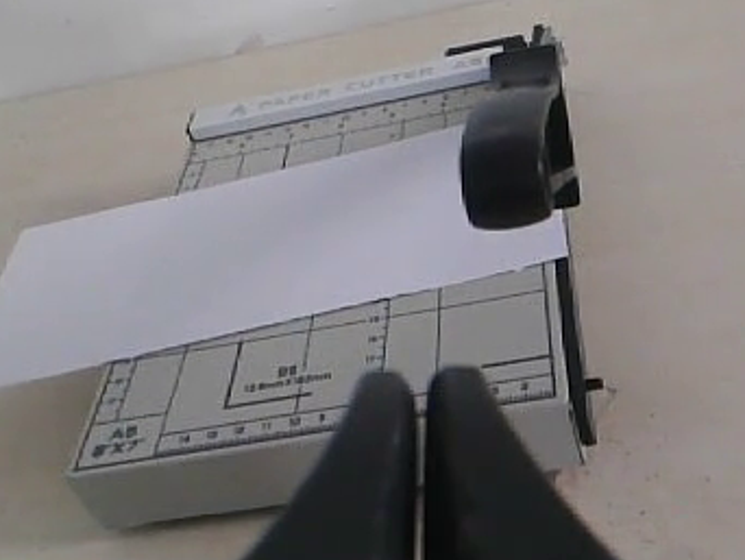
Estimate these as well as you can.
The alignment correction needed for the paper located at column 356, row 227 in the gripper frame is 24 mm left and 111 mm down.
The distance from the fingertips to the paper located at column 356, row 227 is 328 mm.
